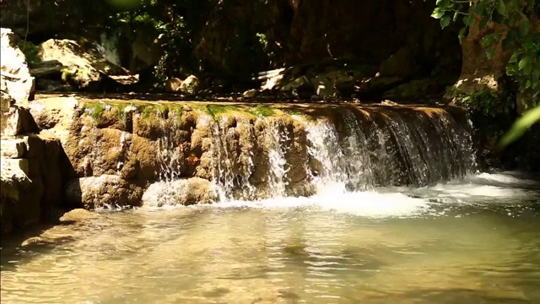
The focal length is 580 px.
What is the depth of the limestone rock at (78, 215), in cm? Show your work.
Edge pixels: (59, 217), (97, 215)
True size ≈ 41.0 cm
Size in pixels = √((97 - 59)² + (217 - 215)²) = 38 px
Depth = focal length · true size / size in pixels = 580 · 41.0 / 38 = 625.8 cm
